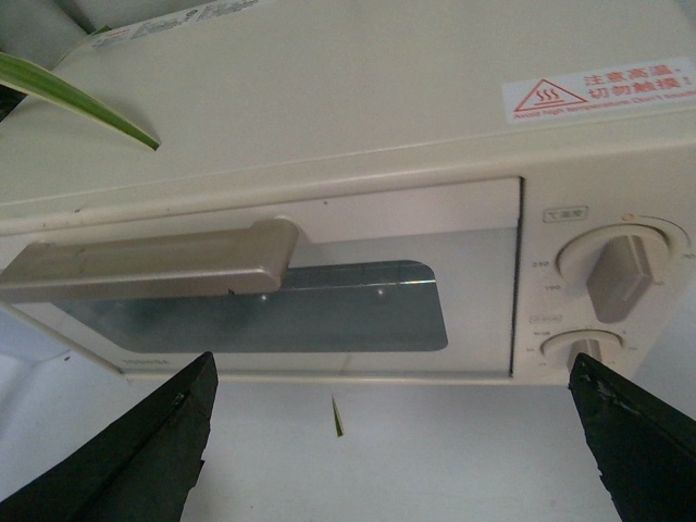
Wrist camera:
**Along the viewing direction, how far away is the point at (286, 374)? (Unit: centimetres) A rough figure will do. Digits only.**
29

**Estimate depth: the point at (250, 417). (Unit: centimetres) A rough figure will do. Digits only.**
32

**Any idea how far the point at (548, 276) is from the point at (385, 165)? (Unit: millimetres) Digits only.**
80

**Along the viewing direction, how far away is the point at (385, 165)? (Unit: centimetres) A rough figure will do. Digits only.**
14

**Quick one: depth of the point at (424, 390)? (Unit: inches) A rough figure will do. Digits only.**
12

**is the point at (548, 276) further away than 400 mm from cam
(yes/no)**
No.

